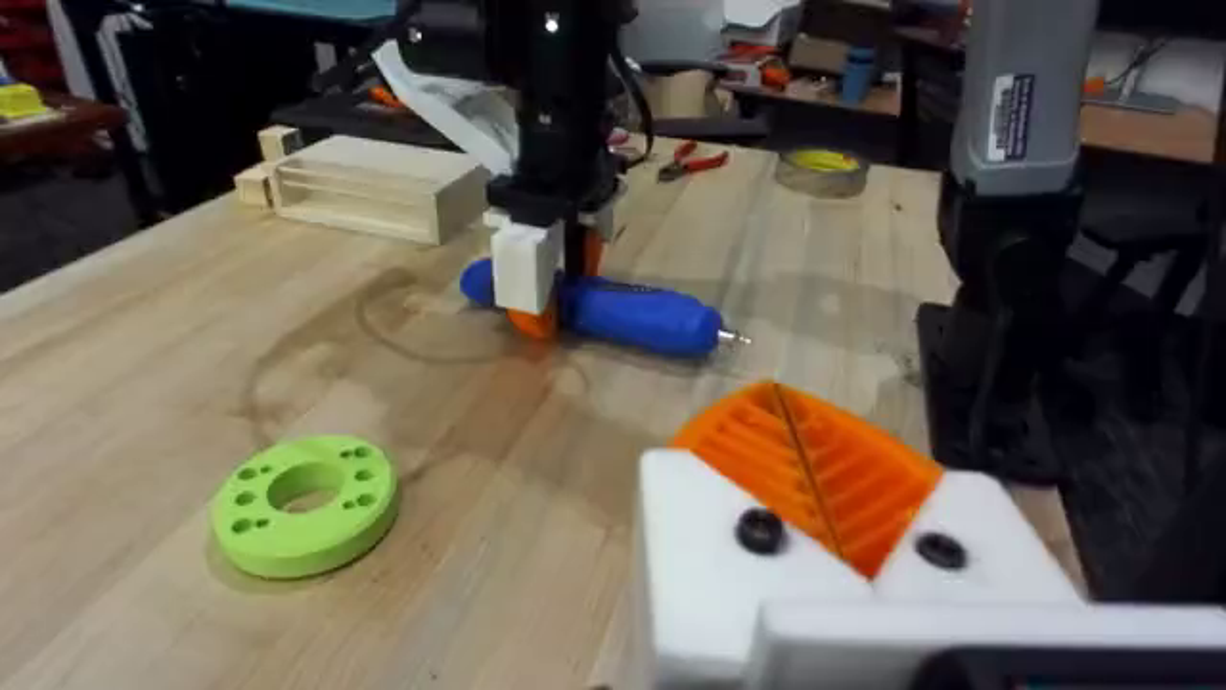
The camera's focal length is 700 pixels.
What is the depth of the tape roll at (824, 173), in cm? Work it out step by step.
Real size ≈ 10.3 cm
Edge pixels: (776, 166), (866, 179)
Apparent size = √((866 - 776)² + (179 - 166)²) = 91 px
Depth = focal length × real size / apparent size = 700 × 10.3 / 91 = 79.2 cm
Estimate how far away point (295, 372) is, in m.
0.476
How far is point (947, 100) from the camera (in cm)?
151.1
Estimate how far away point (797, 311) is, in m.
0.573
